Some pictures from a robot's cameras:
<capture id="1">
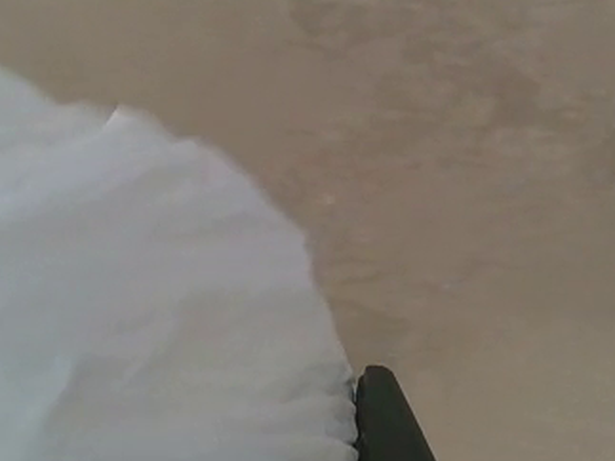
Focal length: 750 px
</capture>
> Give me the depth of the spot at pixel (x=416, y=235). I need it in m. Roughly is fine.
about 0.33 meters
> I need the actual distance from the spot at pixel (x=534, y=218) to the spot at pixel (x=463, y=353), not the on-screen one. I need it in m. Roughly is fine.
about 0.06 meters
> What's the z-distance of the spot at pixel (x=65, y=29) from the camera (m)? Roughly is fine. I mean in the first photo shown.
about 0.48 meters
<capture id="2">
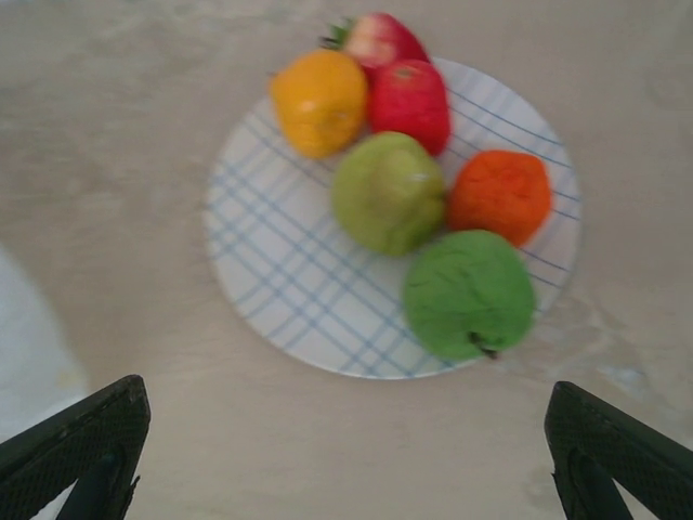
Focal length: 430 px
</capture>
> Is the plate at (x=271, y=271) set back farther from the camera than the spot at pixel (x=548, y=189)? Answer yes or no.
yes
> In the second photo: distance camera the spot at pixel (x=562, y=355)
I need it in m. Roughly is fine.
about 0.26 meters
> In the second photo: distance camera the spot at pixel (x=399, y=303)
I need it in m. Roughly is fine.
about 0.27 meters
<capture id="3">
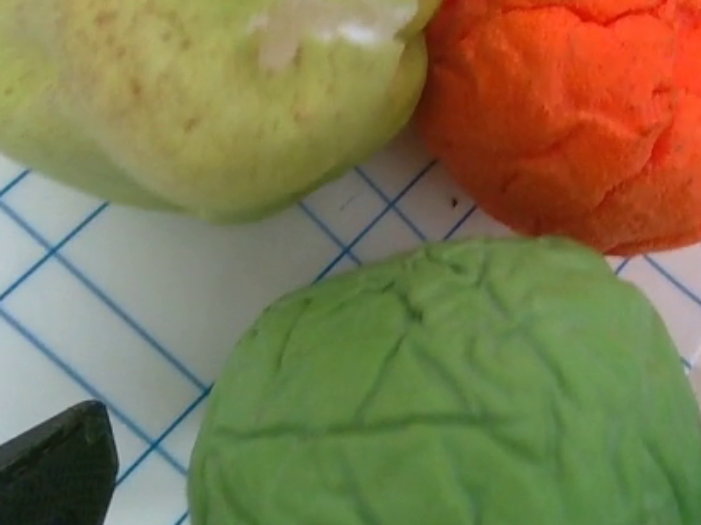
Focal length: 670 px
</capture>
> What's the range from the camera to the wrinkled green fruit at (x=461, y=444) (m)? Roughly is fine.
about 0.07 meters
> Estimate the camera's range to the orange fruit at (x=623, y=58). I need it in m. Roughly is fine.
about 0.08 meters
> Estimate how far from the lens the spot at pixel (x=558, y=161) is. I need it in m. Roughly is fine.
about 0.09 meters
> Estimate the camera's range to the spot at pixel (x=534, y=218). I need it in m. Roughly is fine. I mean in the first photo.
about 0.31 meters
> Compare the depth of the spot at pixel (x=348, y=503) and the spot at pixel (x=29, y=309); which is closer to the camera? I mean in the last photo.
the spot at pixel (x=348, y=503)
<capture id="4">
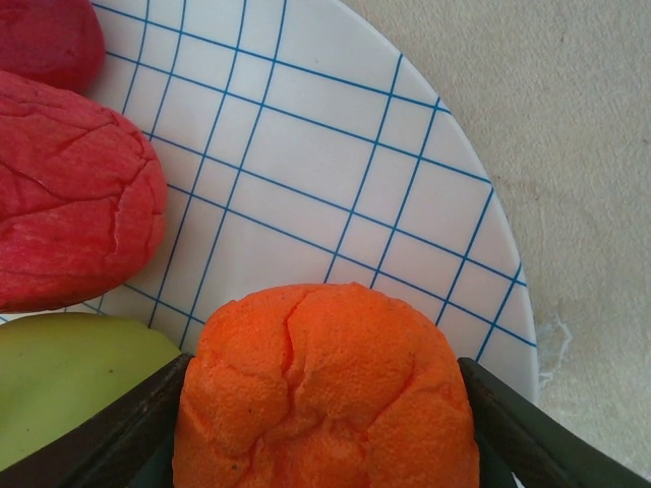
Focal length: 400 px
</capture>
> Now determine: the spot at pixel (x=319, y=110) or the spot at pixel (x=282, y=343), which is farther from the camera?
the spot at pixel (x=319, y=110)
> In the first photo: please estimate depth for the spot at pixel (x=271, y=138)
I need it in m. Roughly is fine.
about 0.38 meters
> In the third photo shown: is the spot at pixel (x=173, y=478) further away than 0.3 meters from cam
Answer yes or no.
no
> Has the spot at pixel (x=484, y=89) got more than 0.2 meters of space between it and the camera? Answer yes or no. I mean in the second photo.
yes
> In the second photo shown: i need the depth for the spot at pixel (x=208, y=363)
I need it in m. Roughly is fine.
about 0.27 meters
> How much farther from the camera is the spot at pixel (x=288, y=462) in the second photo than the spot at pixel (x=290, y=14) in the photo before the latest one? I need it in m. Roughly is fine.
0.20 meters
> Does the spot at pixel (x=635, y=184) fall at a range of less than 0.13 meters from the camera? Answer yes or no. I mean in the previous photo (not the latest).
yes
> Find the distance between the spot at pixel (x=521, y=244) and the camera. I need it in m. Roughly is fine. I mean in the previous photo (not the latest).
about 0.09 meters
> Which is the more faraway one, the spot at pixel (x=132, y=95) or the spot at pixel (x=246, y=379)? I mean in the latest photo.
the spot at pixel (x=132, y=95)
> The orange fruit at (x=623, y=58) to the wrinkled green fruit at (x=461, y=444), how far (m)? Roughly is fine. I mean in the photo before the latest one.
about 0.05 meters
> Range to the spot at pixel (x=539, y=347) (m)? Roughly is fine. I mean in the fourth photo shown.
about 0.10 meters
